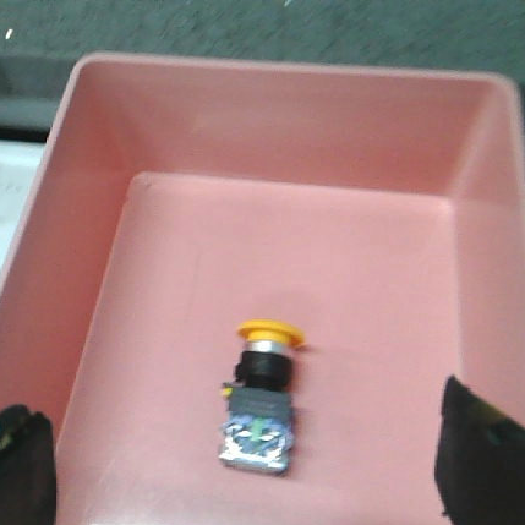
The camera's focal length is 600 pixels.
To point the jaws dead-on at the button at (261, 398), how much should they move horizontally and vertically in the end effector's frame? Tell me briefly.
Go 0.012 metres to the right and 0.095 metres down.

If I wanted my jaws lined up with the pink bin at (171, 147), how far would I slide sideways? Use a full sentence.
The side-to-side move that centers the gripper on the pink bin at (171, 147) is 0.042 metres to the left.

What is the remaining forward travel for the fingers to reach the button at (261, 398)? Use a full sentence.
The remaining forward travel before the fingers are even with the button at (261, 398) is 0.171 metres.

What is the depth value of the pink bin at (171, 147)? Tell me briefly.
The depth of the pink bin at (171, 147) is 0.393 metres.

